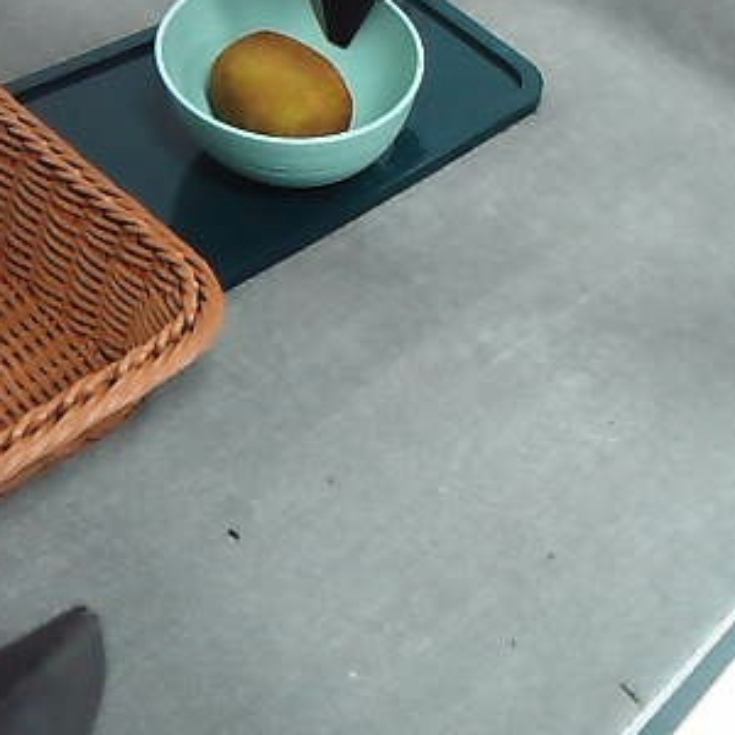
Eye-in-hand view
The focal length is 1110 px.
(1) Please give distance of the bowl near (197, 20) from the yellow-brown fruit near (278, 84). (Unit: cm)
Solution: That's roughly 5.5 cm.
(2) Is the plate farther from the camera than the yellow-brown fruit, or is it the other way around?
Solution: It would be the plate.
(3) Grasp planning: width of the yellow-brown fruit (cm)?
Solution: 6.3 cm
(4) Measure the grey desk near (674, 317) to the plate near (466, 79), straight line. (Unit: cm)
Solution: They're about 18.6 cm apart.
